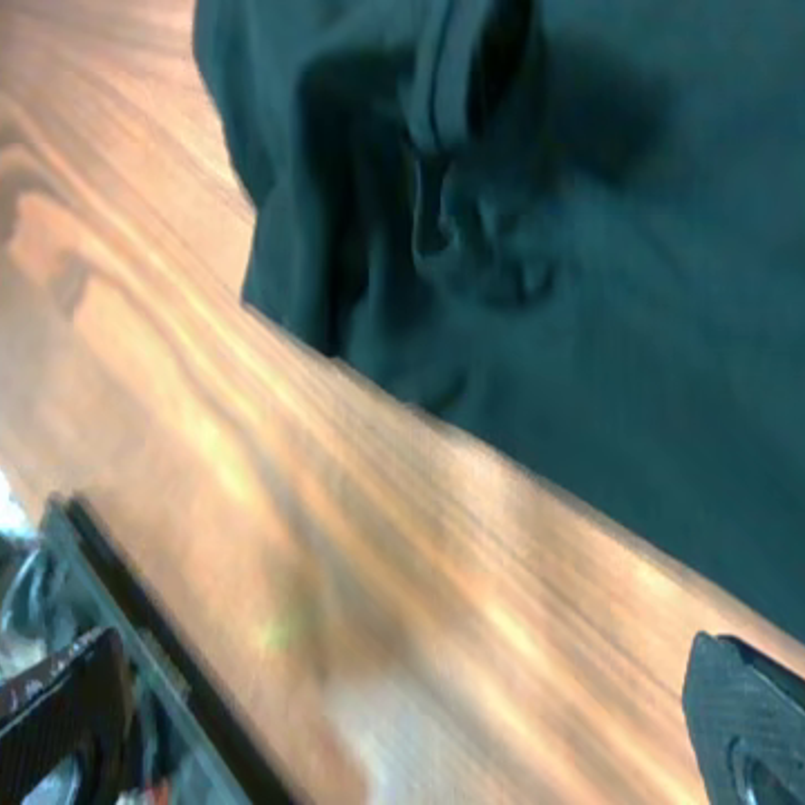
1. How much farther forward along the gripper's axis is the dark cloth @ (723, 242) than the fingertips?
For the fingertips to be even with the dark cloth, the arm must advance 13.0 cm.
2. How far up or down in the gripper frame must the TCP shift to be aligned with the dark cloth?
In the gripper frame, the vertical correction needed to align with the dark cloth is 2.8 cm up.
3. The gripper must shift which way to line up with the dark cloth, left or right?
The lateral correction needed for the dark cloth is to the right.
